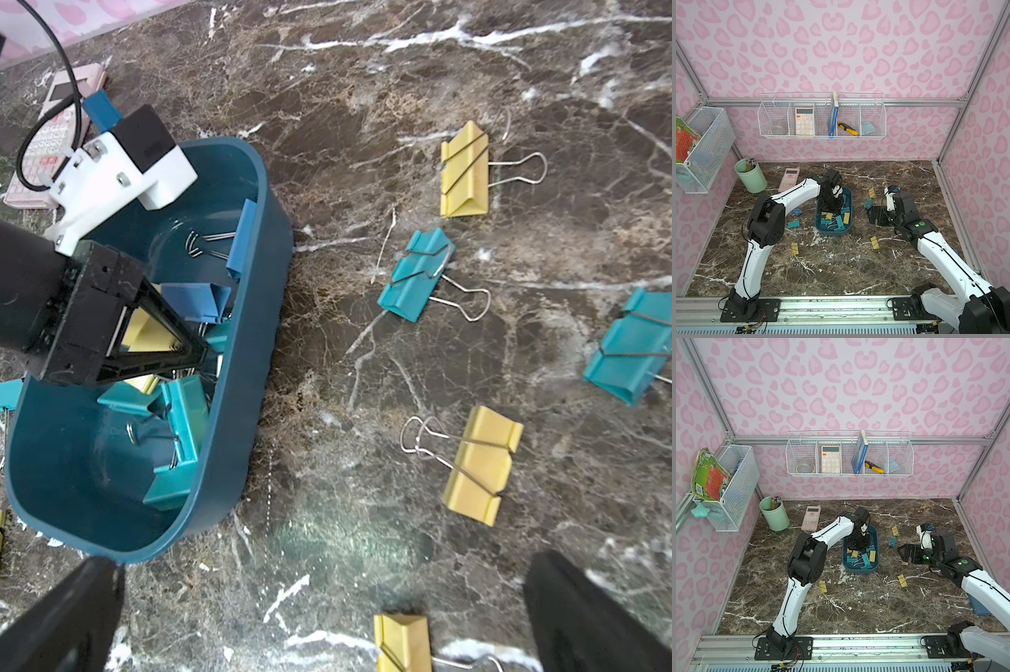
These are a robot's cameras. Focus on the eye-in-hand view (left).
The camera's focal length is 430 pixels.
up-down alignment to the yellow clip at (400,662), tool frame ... down 13.1 cm
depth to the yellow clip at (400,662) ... 20.2 cm
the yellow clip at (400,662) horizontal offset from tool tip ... right 3.9 cm
